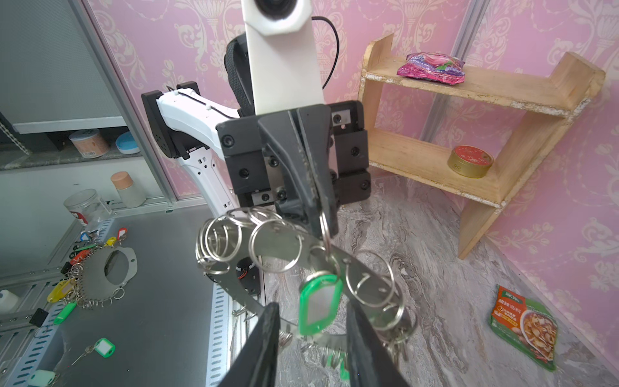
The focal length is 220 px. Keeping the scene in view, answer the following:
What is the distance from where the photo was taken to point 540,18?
0.531 meters

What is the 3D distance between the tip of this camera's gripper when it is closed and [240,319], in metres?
0.518

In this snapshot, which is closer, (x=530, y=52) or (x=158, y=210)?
(x=530, y=52)

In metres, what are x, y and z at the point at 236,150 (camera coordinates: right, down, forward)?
(-0.047, -0.023, 0.138)

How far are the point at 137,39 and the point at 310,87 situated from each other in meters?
0.629

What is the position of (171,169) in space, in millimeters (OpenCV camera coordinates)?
(-473, -60, 731)

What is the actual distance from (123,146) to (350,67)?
778 millimetres

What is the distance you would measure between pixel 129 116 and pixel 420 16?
0.873m

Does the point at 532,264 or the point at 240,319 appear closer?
the point at 240,319

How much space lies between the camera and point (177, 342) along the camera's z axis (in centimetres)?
48.3

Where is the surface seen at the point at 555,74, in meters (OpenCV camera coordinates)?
(0.539, -0.235, 0.478)

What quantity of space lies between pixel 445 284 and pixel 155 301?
76.0 centimetres

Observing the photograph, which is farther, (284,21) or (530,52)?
(530,52)

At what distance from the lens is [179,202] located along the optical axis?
0.784 meters

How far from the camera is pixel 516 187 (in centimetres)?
48.1

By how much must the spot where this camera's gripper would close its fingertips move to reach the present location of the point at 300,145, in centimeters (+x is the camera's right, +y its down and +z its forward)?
(-0.4, -7.0, 1.3)

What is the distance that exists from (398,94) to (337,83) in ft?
0.800

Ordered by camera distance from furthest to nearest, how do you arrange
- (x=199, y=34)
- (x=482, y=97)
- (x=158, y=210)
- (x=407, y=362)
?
1. (x=158, y=210)
2. (x=199, y=34)
3. (x=407, y=362)
4. (x=482, y=97)

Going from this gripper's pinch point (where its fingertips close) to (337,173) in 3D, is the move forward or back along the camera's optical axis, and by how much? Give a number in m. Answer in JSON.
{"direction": "forward", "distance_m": 0.062}

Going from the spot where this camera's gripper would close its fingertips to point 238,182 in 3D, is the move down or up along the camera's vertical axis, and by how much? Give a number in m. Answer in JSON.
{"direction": "up", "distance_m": 0.054}

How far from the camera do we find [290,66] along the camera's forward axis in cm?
13.5

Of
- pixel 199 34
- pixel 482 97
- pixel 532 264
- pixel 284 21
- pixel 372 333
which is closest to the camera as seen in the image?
pixel 372 333

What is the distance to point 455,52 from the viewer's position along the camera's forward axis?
2.387 ft

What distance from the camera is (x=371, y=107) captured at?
25.26 inches

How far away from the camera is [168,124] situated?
372 mm

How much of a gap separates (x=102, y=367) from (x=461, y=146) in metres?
0.991

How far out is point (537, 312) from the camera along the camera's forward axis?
1.753ft
